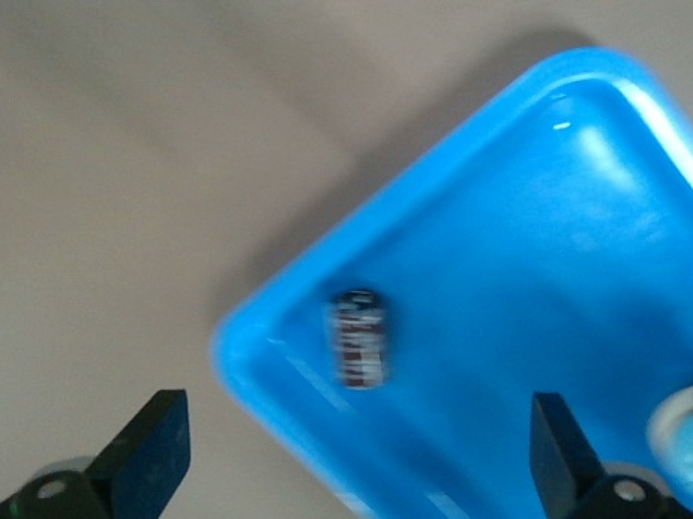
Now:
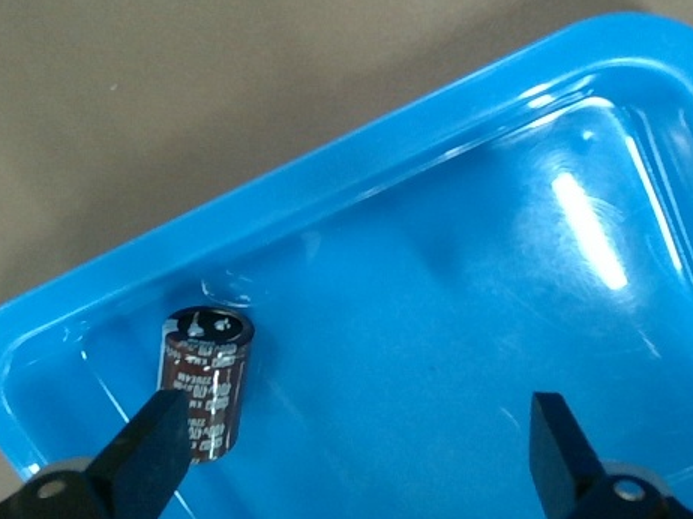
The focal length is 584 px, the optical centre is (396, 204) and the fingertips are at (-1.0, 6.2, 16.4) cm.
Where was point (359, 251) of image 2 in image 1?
[435, 233]
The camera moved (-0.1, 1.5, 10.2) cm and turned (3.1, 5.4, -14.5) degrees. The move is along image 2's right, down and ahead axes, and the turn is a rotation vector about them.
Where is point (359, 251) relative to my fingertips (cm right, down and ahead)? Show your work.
In image 1: (435, 233)
Lens distortion: small, but the point shifts too little to triangulate reliably
Depth ≈ 20.2 cm
Right of the camera = (x - centre x) * depth / focal length = (359 - 396) * 20.2 / 584 = -1.3 cm
Down from the camera = (y - centre y) * depth / focal length = (251 - 204) * 20.2 / 584 = 1.6 cm
Offset = (right, down, depth) - fingertips = (-1.3, 1.6, 20.2) - (-1.0, 6.2, 16.4) = (-0.3, -4.6, 3.8) cm
Between the fingers? no
